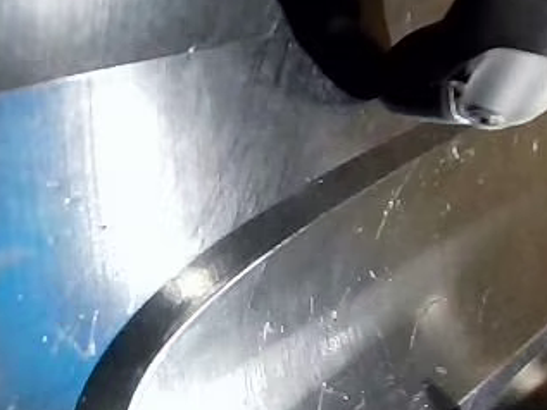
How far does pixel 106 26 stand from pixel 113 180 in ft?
0.059

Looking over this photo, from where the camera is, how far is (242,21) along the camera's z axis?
0.067 m

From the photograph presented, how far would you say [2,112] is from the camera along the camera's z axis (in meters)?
0.052

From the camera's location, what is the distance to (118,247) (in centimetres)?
6.5

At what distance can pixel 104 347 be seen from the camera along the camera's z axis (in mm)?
66

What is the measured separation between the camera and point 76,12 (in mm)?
52

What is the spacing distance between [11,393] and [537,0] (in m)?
0.069

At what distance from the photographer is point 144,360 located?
2.75 inches

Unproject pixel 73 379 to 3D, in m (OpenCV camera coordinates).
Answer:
(-0.025, 0.021, 0.065)

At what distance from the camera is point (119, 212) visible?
0.208 feet

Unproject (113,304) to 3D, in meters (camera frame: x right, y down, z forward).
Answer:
(-0.020, 0.012, 0.066)

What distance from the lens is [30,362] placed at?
2.37 inches

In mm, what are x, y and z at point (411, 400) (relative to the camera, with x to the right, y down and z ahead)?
(32, 45, 128)

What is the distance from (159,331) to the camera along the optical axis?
72 millimetres
